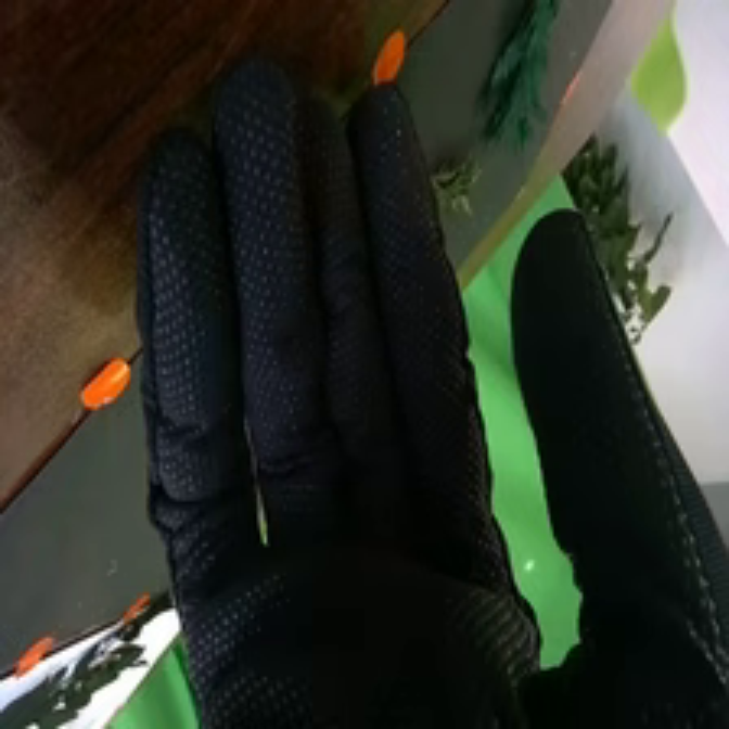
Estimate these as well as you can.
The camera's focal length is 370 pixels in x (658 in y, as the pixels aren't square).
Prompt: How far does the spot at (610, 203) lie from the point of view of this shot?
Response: 2.8 metres

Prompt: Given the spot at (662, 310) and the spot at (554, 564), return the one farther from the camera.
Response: the spot at (662, 310)

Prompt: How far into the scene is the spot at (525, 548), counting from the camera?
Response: 1.3 metres

